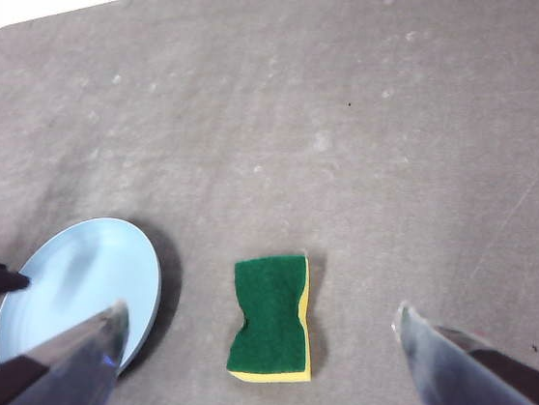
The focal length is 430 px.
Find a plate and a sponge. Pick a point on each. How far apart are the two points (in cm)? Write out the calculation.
Plate: pixel (101, 261), depth ≈ 48.5 cm
Sponge: pixel (269, 350), depth ≈ 34.4 cm
Gap across the image ≈ 19.5 cm
Depth gap = 48.5 − 34.4 = 14.1 cm
Straight-line distance = √(gap across the image² + depth gap²) = √(19.5² + 14.1²) = 24.1 cm
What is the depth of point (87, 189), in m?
0.563
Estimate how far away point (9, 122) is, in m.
0.704
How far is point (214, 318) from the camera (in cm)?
41.3
